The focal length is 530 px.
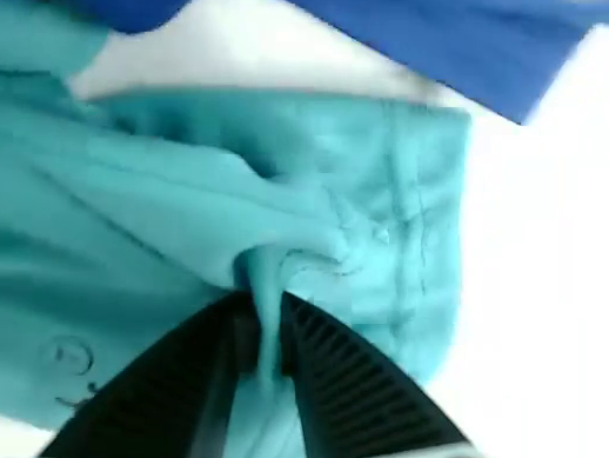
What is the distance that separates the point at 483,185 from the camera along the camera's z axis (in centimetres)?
13.3

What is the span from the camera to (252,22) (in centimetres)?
10.8

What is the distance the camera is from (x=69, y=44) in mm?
105

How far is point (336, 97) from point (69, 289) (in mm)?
79

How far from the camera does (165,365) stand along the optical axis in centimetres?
10.3

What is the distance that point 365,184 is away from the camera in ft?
0.41

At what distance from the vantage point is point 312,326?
0.393ft

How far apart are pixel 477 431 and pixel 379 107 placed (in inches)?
5.02

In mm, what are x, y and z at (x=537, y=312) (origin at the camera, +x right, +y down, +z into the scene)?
(69, 25, 160)

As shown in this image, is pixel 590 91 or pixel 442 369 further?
pixel 442 369

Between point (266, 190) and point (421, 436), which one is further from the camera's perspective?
point (266, 190)

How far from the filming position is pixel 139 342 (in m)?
0.13

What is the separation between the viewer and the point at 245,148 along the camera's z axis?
0.12 m

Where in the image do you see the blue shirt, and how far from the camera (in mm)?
[389, 6], 109 mm

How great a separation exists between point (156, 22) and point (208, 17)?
1.0cm

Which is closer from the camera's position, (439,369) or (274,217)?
(274,217)

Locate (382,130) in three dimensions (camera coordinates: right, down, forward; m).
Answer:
(0.018, -0.022, 0.119)

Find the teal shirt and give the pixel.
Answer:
(154, 218)

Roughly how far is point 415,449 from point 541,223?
82 millimetres
